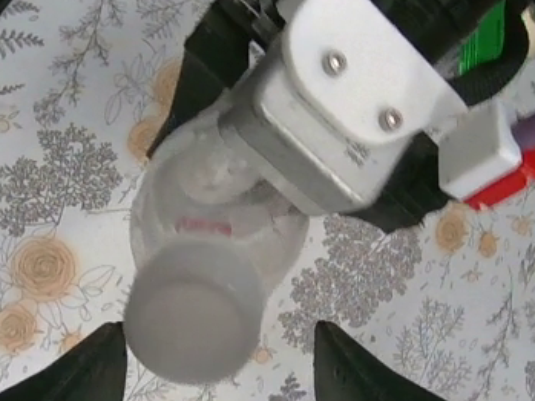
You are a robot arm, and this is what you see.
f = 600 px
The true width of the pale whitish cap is 3.0 centimetres.
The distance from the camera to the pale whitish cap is 13.5 centimetres.
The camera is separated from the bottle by 13.7 centimetres.
